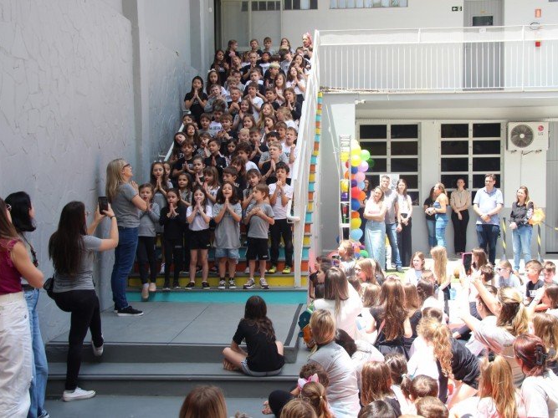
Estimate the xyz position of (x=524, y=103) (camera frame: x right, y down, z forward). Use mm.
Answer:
(5283, -2273, 13371)

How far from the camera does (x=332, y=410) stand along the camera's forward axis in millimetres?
4528

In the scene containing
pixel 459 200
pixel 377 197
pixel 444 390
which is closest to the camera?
pixel 444 390

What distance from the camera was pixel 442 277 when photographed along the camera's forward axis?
792cm

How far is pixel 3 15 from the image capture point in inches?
228

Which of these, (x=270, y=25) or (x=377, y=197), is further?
(x=270, y=25)

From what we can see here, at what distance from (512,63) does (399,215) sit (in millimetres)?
5308

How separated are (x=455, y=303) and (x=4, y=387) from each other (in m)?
5.71

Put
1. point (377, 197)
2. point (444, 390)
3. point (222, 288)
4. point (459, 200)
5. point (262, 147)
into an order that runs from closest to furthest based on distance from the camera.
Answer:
1. point (444, 390)
2. point (222, 288)
3. point (262, 147)
4. point (377, 197)
5. point (459, 200)

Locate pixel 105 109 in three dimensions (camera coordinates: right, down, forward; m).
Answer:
(-2.21, -1.28, 8.07)

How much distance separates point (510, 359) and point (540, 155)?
11030mm

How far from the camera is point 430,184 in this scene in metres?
15.2

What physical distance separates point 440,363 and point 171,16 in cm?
861

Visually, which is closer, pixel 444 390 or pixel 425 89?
pixel 444 390

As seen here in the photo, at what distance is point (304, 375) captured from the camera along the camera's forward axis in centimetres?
442

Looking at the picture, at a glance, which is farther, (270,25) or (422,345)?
(270,25)

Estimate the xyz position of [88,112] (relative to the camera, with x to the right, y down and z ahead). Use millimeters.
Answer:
(-2269, -1150, 7525)

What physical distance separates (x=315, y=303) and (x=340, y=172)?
698 cm

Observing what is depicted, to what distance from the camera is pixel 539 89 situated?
13388 mm

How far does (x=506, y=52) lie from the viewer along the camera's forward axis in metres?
14.7

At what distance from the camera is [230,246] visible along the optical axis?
8.11 meters

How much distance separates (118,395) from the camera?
582 centimetres

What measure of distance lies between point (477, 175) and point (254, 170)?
28.0 ft
